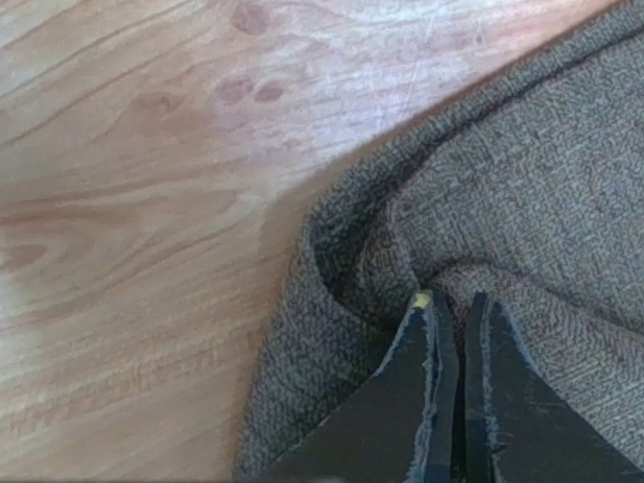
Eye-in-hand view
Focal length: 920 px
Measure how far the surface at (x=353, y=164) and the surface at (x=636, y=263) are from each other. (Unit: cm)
5.9
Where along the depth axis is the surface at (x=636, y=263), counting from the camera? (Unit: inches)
6.6
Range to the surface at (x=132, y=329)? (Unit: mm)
148
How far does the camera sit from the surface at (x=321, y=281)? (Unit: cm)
14.9
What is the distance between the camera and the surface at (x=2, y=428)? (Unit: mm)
147
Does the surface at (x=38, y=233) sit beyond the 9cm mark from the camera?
Yes
